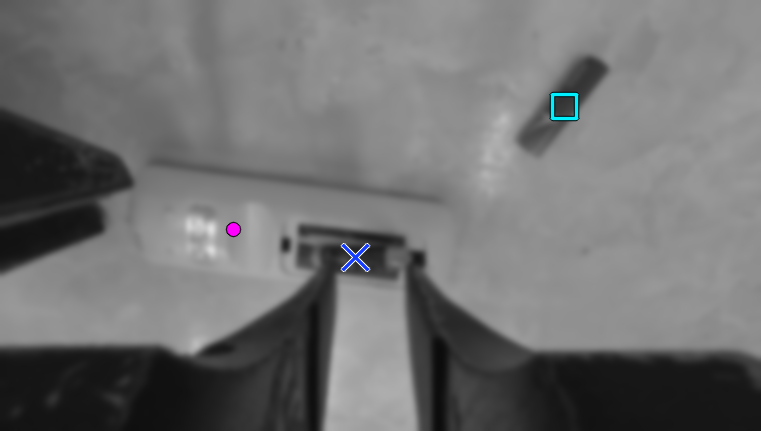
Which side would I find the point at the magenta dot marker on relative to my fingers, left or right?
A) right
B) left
B
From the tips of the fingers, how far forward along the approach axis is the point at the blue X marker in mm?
13 millimeters
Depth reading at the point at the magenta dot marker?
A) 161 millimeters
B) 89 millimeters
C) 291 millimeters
A
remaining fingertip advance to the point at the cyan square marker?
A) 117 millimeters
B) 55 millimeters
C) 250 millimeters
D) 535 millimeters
B
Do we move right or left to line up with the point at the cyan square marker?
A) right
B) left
A
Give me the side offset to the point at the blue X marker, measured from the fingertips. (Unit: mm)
Left by 7 millimeters
